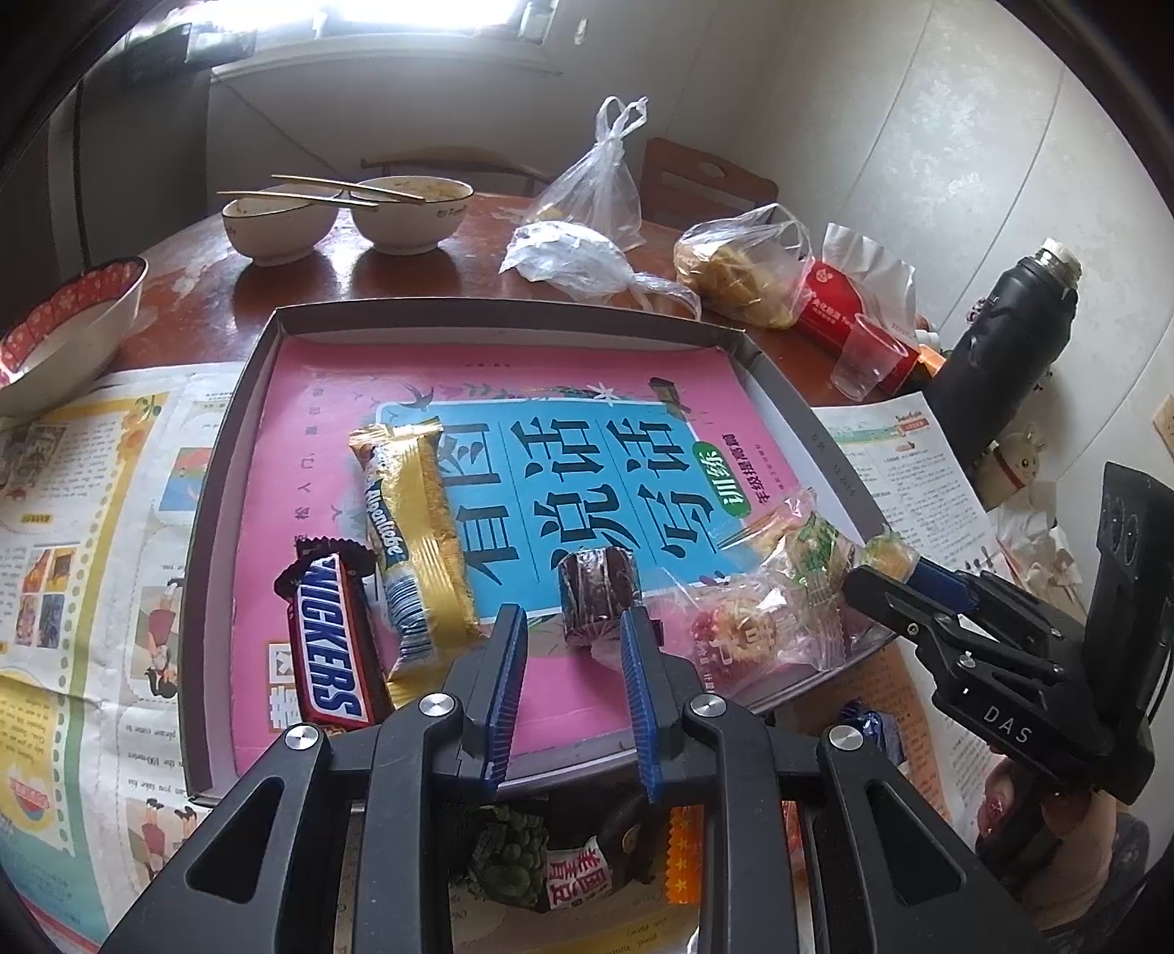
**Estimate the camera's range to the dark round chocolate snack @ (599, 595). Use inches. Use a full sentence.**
Looking through the camera, the dark round chocolate snack @ (599, 595) is about 5.6 inches away.

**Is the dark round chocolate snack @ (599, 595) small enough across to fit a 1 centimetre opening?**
No

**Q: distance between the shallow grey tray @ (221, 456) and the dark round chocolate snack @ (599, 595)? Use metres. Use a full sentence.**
The segment joining the shallow grey tray @ (221, 456) and the dark round chocolate snack @ (599, 595) has a length of 0.149 metres.

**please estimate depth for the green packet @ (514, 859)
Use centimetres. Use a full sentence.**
The green packet @ (514, 859) is at a depth of 8.5 centimetres.

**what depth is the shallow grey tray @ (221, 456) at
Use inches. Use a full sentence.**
Measured from the camera, the shallow grey tray @ (221, 456) is 5.1 inches away.

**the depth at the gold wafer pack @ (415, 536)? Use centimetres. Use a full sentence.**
The depth of the gold wafer pack @ (415, 536) is 14.0 centimetres.

